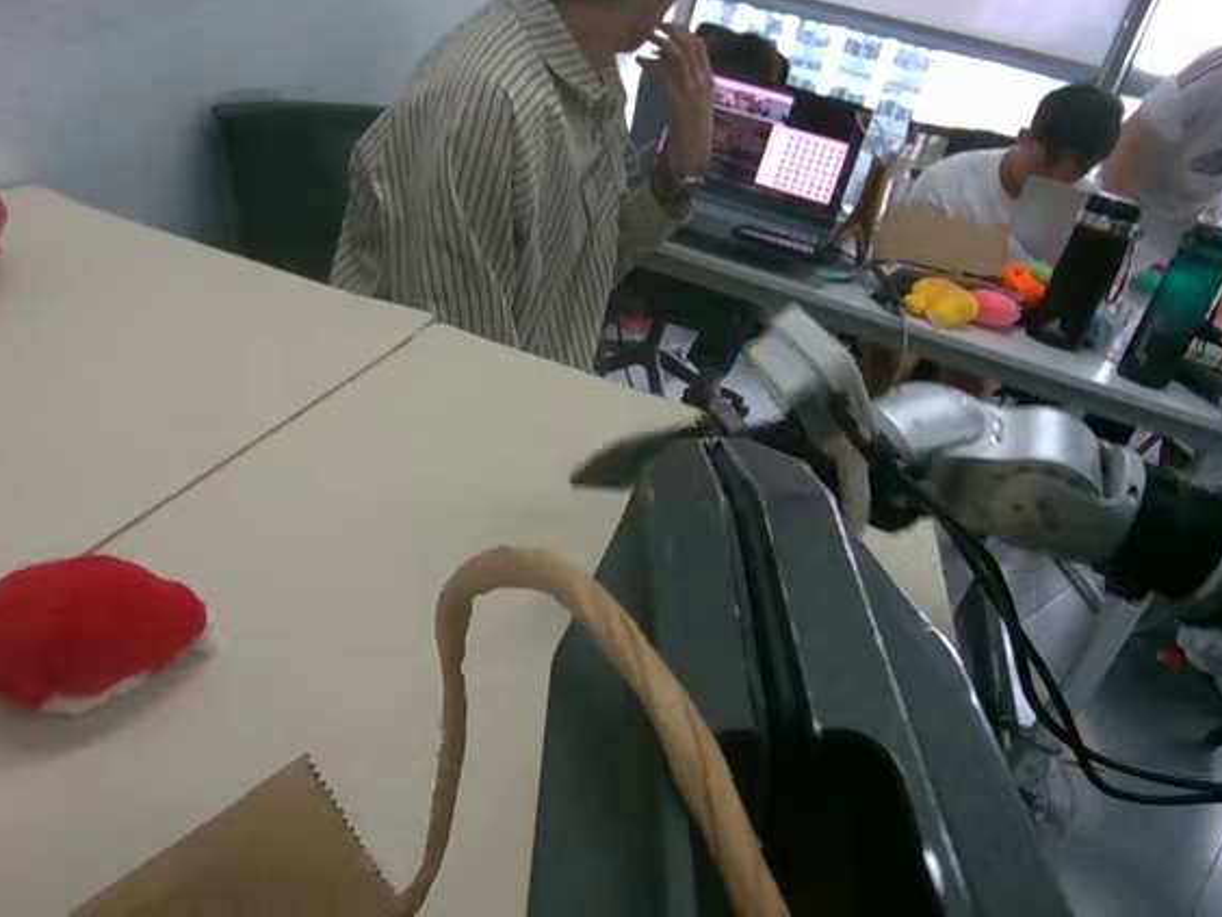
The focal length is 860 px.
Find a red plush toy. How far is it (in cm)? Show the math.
Pixel: (63, 636)
Edge pixels: (48, 564), (114, 696)
Apparent size = √((114 − 48)² + (696 − 564)²) = 148 px
Actual size ≈ 5.4 cm
Depth = focal length × actual size ÷ apparent size = 860 × 5.4 ÷ 148 = 31.4 cm
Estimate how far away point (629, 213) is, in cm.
109.7
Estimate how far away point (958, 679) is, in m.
0.065
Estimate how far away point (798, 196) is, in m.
1.421
